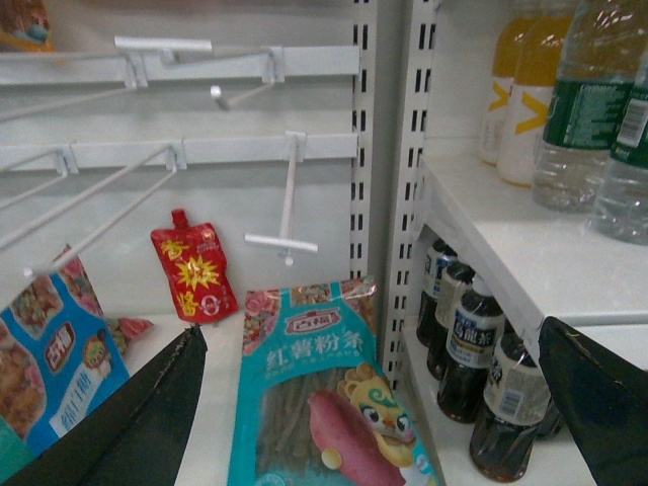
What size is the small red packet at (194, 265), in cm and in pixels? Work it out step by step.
Real span ≈ 17.5 cm
Opposite edges: (175, 209), (214, 321)
Apparent span = √((214 - 175)² + (321 - 209)²) = 119 px
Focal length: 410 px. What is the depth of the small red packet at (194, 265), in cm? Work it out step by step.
Depth = focal length × real span / apparent span = 410 × 17.5 / 119 = 60.3 cm
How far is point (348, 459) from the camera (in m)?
0.380
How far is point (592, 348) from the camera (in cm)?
8.5
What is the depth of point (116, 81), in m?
0.441
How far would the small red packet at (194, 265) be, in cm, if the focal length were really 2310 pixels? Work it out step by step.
Depth = focal length × real span / apparent span = 2310 × 17.5 / 119 = 339.7 cm
